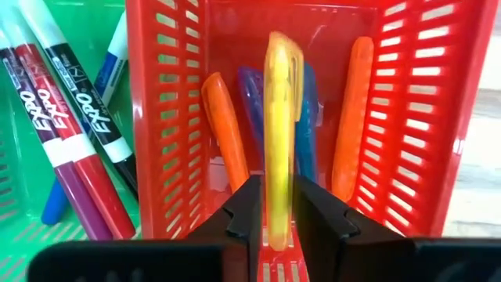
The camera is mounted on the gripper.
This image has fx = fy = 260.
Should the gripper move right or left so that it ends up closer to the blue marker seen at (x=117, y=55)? Left.
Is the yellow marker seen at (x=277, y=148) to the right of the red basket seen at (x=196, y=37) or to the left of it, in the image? Right.
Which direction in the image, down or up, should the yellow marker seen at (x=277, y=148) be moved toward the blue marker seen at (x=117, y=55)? Up.
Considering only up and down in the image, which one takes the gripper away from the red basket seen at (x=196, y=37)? Down.
